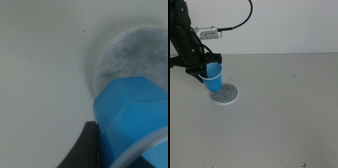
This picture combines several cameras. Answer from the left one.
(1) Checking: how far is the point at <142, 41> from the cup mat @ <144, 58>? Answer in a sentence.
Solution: As the crow flies, the point at <142, 41> to the cup mat @ <144, 58> is 15 mm.
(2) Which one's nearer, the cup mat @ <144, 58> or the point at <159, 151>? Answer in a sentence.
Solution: The cup mat @ <144, 58> and the point at <159, 151> differ in depth, and the closer of them is the point at <159, 151>.
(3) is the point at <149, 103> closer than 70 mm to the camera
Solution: no
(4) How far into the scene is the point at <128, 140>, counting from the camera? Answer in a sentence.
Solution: By my estimate, the point at <128, 140> is 92 mm from the camera.
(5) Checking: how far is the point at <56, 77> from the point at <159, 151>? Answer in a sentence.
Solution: The actual distance between the point at <56, 77> and the point at <159, 151> is close to 102 mm.
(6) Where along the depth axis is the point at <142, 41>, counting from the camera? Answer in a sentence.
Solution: From the lens, the point at <142, 41> is about 180 mm away.
